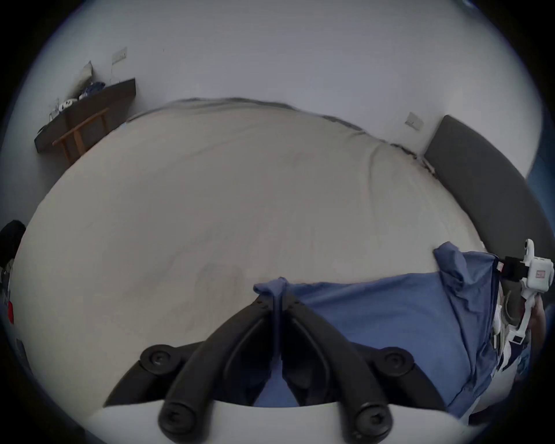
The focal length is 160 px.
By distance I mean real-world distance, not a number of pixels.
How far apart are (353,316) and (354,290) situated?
0.03 meters

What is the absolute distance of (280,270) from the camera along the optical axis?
0.20 metres

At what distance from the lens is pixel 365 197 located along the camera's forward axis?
34.2 cm

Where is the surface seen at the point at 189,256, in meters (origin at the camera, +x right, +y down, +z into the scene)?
(-0.111, 0.043, 0.185)

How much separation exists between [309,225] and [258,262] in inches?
4.01

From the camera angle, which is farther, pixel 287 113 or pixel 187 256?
pixel 287 113

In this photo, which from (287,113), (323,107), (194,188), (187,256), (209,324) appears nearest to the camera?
(209,324)

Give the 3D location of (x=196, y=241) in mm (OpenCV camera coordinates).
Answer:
(-107, 25, 200)

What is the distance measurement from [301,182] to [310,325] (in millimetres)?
288

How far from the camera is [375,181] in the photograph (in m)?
0.41

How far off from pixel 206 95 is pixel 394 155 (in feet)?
3.85

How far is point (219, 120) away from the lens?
508mm

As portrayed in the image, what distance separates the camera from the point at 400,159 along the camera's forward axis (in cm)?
70.2

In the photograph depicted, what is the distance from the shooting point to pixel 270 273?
19.4 centimetres

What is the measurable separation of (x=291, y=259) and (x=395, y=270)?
0.608 ft

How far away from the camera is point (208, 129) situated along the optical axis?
43.5cm

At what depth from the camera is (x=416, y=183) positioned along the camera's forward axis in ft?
1.74

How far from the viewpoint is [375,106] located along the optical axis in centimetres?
77.3

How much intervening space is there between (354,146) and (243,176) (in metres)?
0.53

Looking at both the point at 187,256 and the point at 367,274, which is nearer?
the point at 187,256

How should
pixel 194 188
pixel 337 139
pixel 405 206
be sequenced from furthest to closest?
pixel 337 139 → pixel 405 206 → pixel 194 188

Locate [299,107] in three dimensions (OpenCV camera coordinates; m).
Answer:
(0.132, -0.711, 0.846)

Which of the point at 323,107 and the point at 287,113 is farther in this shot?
the point at 323,107
